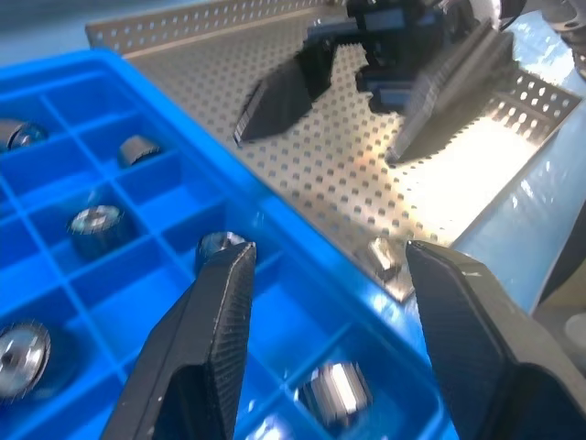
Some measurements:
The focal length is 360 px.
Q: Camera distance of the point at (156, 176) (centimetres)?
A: 24.8
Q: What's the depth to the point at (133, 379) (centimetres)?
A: 6.0
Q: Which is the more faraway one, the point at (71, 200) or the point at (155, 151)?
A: point at (155, 151)
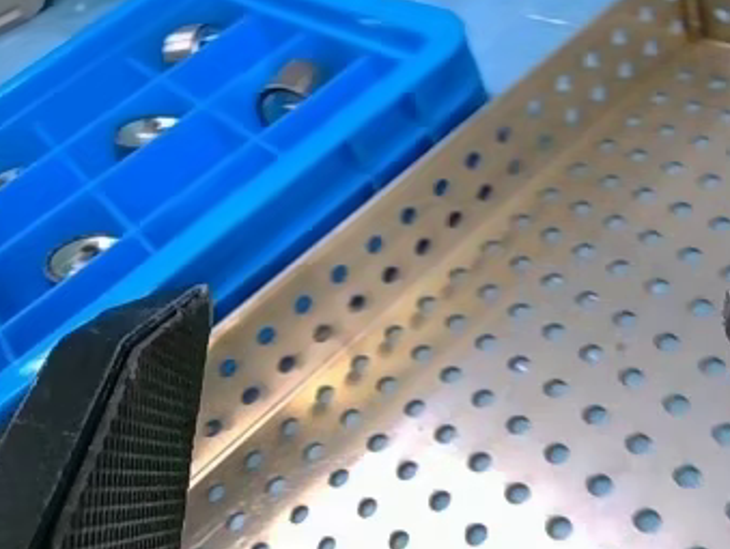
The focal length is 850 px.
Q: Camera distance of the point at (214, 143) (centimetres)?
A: 35.9
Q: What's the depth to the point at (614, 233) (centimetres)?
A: 26.3
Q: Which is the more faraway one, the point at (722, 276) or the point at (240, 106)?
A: point at (240, 106)
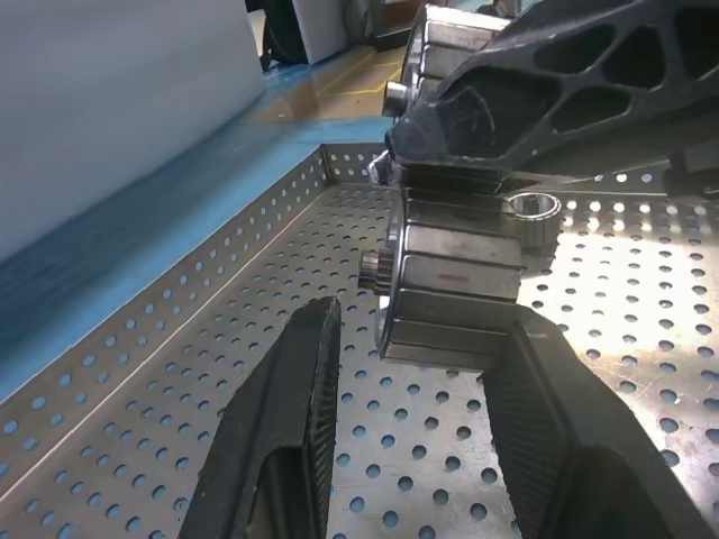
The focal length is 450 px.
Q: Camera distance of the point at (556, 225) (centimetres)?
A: 26.4
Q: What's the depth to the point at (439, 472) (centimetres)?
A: 17.1
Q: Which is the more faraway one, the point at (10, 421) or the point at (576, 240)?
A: point at (576, 240)
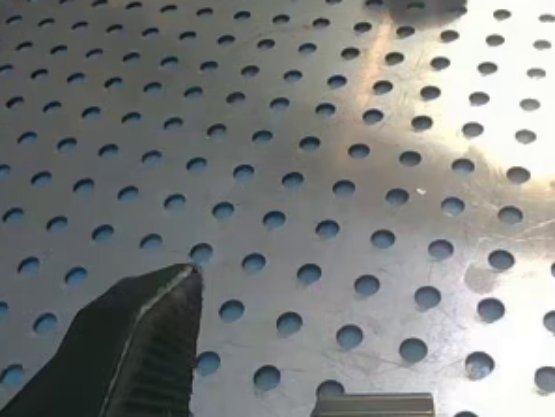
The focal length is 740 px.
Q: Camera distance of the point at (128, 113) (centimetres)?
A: 23.0
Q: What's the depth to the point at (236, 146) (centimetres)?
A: 21.3
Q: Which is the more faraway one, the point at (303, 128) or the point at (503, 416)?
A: point at (303, 128)
